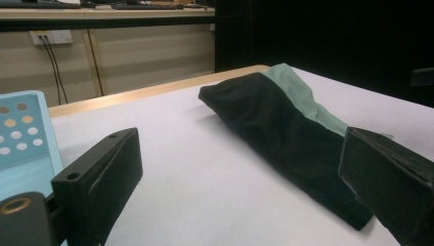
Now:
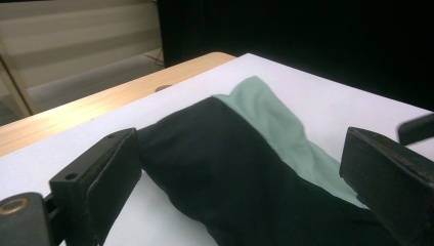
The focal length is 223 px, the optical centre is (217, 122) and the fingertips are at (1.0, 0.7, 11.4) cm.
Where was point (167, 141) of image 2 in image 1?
[225, 90]
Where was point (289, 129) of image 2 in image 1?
[301, 92]
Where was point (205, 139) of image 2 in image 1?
[248, 89]
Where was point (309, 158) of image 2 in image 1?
[314, 110]
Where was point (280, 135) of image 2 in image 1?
[295, 94]
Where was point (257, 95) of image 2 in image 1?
[283, 72]
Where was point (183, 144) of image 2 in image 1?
[236, 91]
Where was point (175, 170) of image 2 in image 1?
[229, 103]
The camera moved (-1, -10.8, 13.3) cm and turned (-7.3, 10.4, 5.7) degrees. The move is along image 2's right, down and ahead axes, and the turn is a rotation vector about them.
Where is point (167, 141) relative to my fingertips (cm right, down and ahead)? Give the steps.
Same point in image 1: (225, 90)
Lens distortion: small
Corrected for the turn = (225, 90) rotated by (7.3, -10.4, -5.7) degrees = (179, 61)
Shift in y = 61 - 141 = -80 px
Pixels from centre = 61 - 122 = -61 px
Depth = (focal length * move down - pixels from centre * move ahead) / shift = (223 * (-10.8) - (-61) * 13.3) / (-80) = (-2408.4 - (-811.3)) / (-80) = -1597.1 / (-80) = 20.0 cm
Right of the camera = (x - centre x) * depth / focal length = (167 - 217) * 20.0 / 223 = -4.5 cm
Down from the camera = (y - centre y) * depth / focal length = (141 - 122) * 20.0 / 223 = 1.7 cm
Offset = (right, down, depth) - fingertips = (-4.5, 1.7, 20.0) - (1.0, 0.7, 11.4) = (-5.5, 1.0, 8.6) cm
Between the fingers? no
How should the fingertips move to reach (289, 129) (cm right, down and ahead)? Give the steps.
Same point in image 1: (301, 92)
Lens distortion: small
Corrected for the turn = (301, 92) rotated by (7.3, -10.4, -5.7) degrees = (254, 58)
Shift in y = 58 - 129 = -71 px
Pixels from centre = 58 - 122 = -64 px
Depth = (focal length * move down - pixels from centre * move ahead) / shift = (223 * (-10.8) - (-64) * 13.3) / (-71) = (-2408.4 - (-851.2)) / (-71) = -1557.2 / (-71) = 21.9 cm
Right of the camera = (x - centre x) * depth / focal length = (289 - 217) * 21.9 / 223 = 7.1 cm
Down from the camera = (y - centre y) * depth / focal length = (129 - 122) * 21.9 / 223 = 0.7 cm
Offset = (right, down, depth) - fingertips = (7.1, 0.7, 21.9) - (1.0, 0.7, 11.4) = (6.1, 0.0, 10.5) cm
Between the fingers? no
